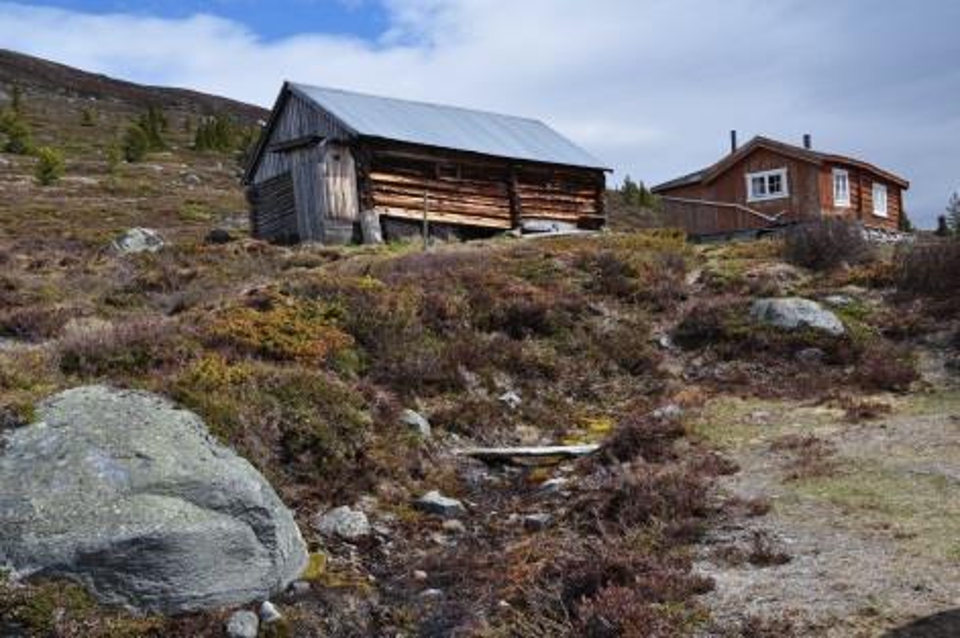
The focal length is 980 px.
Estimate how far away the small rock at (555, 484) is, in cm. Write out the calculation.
Edge pixels: (539, 486), (570, 484)
Physical size ≈ 34.3 cm
Apparent size = √((570 - 539)² + (486 - 484)²) = 31 px
Distance from the camera = focal length · physical size / apparent size = 980 · 34.3 / 31 = 1084.3 cm
